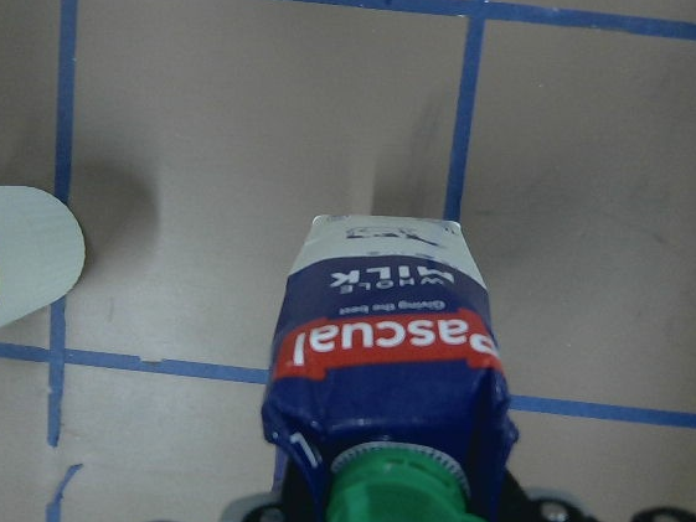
Input: Report the point-to-point distance between the surface at <565, 361> and the surface at <663, 387>. A rough figure will do.
Output: 7 centimeters.
Input: Of the two, the surface at <490, 455> and the surface at <656, 160>, which is closest to the camera?
Output: The surface at <490, 455>.
Input: Checking: how far is the surface at <663, 387> from my camera right now? A rough figure will do.
Output: 37 centimeters.
Input: Say the depth of the surface at <570, 155>. A rough figure will do.
Output: 35 centimeters.
Input: Depth reading at the surface at <134, 378>? A rough figure will do.
Output: 38 centimeters.
Input: The surface at <565, 361> is how far from the camera? A rough figure will do.
Output: 37 centimeters.
Input: Is the surface at <271, 423> nearer than 20 centimeters to the camera or not?
Output: Yep.
